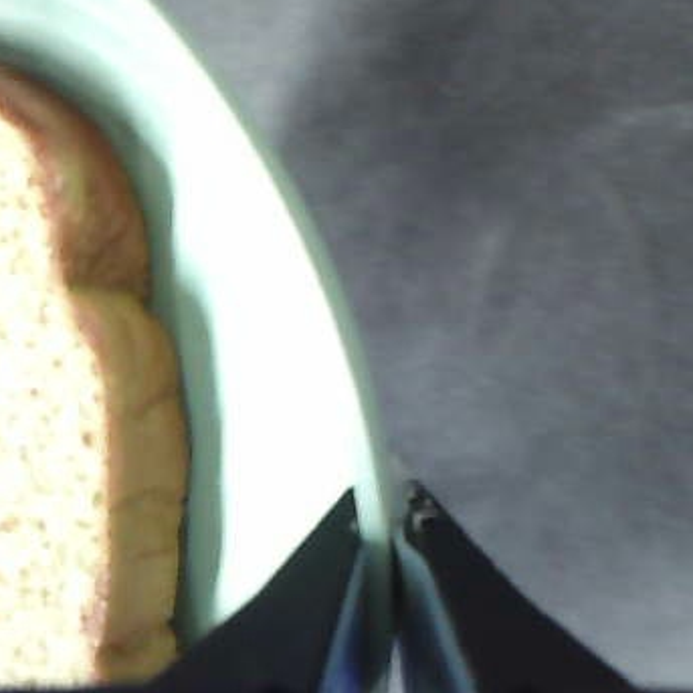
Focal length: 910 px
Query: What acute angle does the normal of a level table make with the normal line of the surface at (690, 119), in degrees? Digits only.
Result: 0
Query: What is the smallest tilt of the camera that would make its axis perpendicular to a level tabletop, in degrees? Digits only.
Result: 29
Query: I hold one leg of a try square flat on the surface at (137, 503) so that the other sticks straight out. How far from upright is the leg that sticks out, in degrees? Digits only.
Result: 89
